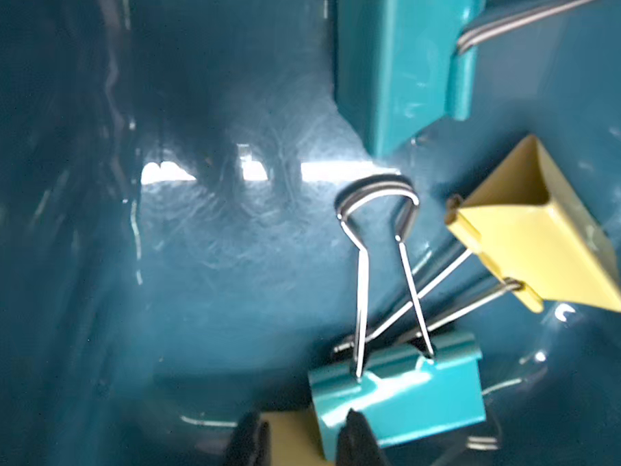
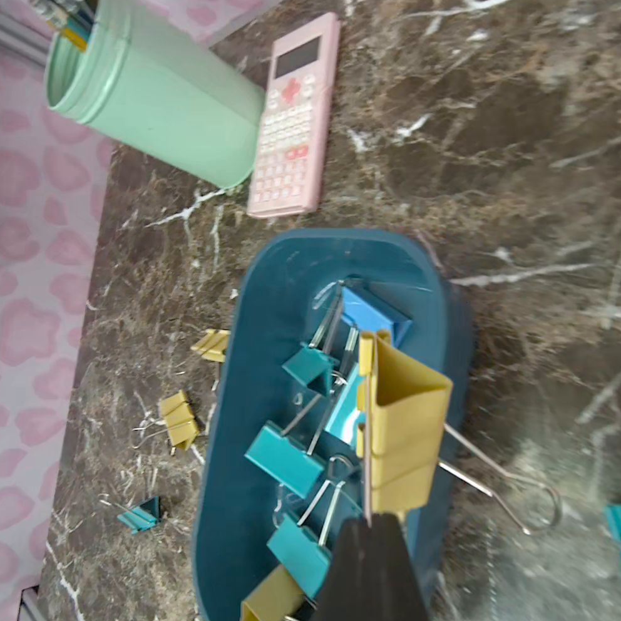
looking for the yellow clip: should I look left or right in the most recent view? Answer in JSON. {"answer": "left"}
